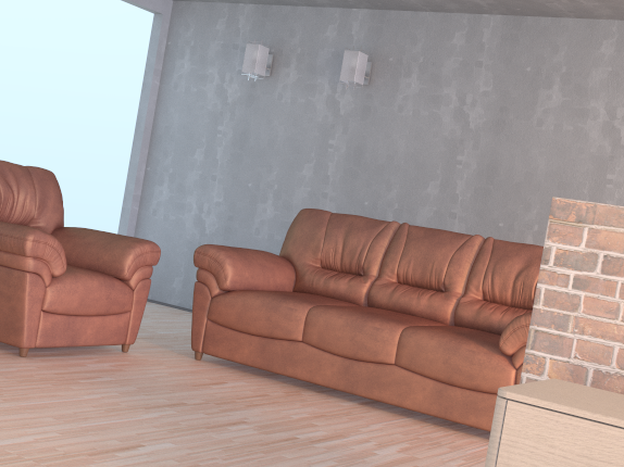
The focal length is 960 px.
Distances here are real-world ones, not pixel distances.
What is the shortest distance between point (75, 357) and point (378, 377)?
1.53 metres

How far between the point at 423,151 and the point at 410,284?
1.46 m

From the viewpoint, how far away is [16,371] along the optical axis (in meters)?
4.38

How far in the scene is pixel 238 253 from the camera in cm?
553

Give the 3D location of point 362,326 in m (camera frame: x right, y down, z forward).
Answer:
(0.26, 0.47, 4.87)

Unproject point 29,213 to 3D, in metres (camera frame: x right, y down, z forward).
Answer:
(-1.55, -0.11, 5.43)

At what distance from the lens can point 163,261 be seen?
791 cm

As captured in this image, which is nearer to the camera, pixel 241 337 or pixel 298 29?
pixel 241 337

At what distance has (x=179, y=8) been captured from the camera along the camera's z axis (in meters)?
8.02

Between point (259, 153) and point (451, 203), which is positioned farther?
point (259, 153)

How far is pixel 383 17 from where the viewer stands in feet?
22.9

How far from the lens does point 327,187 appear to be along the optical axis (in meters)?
7.12

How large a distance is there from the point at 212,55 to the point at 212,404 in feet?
13.5

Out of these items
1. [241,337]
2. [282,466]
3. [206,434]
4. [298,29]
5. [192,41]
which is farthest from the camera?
[192,41]

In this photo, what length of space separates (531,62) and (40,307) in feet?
11.6

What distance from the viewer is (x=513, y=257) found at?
5.27m

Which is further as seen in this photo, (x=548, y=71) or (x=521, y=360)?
(x=548, y=71)

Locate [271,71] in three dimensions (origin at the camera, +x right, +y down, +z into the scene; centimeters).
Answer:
(-31, -125, 748)

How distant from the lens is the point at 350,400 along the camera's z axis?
4.98 meters

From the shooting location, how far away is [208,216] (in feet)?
25.3

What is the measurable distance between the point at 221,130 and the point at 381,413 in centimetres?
356

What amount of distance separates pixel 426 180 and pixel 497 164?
0.53 meters

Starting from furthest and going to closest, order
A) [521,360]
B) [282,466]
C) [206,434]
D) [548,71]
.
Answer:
[548,71], [521,360], [206,434], [282,466]
